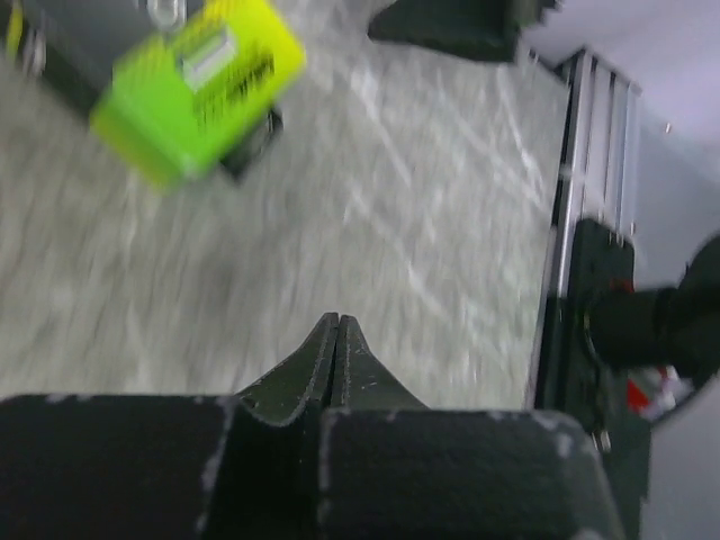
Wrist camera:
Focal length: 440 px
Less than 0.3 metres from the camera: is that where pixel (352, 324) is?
Yes
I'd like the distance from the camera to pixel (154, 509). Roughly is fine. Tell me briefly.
It's 0.03 metres away.
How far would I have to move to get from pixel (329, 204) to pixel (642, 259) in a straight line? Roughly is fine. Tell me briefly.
That's roughly 0.33 metres.
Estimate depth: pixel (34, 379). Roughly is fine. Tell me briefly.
About 0.19 metres.
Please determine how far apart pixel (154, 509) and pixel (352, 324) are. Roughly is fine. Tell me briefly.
About 0.10 metres.
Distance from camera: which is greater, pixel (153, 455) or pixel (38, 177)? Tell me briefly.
Pixel (38, 177), I'd say.
